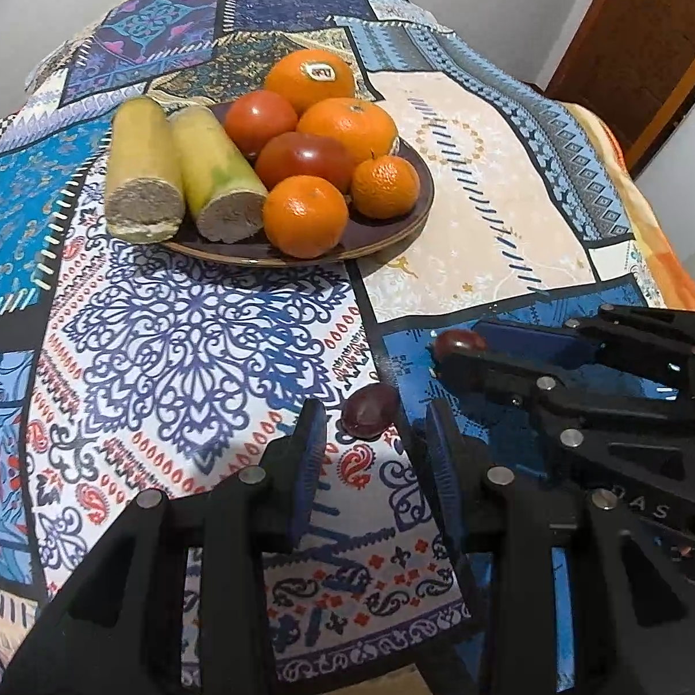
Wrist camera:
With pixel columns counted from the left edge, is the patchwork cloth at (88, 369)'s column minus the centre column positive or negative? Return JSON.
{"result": "negative"}
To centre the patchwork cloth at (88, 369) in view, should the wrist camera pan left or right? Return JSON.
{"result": "left"}
